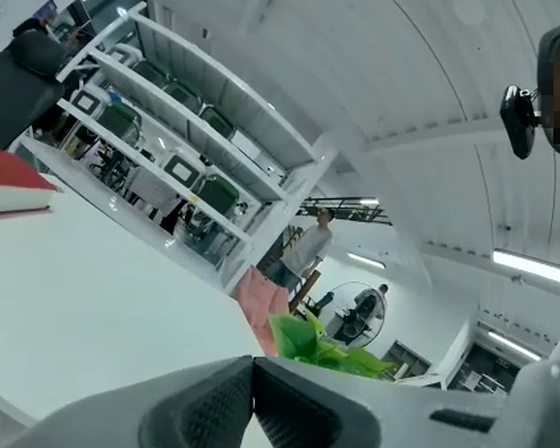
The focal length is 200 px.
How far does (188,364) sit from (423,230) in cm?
360.5

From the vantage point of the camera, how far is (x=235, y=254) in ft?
5.853

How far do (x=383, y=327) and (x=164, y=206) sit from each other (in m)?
4.640

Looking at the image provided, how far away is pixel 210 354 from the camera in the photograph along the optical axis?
27.5 centimetres

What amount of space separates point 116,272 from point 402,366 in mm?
4293

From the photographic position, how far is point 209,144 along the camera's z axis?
4.758ft

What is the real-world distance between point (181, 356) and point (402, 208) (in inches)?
125.38

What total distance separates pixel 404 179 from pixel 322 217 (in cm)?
116.8

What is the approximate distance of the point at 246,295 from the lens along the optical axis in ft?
4.981

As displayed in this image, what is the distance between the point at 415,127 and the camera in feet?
5.796

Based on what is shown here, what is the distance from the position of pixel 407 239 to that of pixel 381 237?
1.262 metres

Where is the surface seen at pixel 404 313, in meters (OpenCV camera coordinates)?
(2.619, 1.720, 3.571)

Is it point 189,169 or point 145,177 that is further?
point 145,177

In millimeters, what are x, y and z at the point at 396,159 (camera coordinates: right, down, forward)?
(1386, -794, 2266)

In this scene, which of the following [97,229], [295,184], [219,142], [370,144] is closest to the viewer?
[97,229]

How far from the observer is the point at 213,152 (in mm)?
1552

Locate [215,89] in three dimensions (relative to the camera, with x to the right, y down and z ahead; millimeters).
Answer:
(-471, -1101, 1442)

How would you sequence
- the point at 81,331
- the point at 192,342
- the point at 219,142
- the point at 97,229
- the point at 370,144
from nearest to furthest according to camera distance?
the point at 81,331 < the point at 192,342 < the point at 97,229 < the point at 219,142 < the point at 370,144

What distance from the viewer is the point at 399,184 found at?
8.428ft

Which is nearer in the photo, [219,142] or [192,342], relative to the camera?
[192,342]

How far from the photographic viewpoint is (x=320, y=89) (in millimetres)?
2078

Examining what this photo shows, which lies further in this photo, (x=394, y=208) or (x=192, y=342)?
(x=394, y=208)

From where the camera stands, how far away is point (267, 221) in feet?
6.029
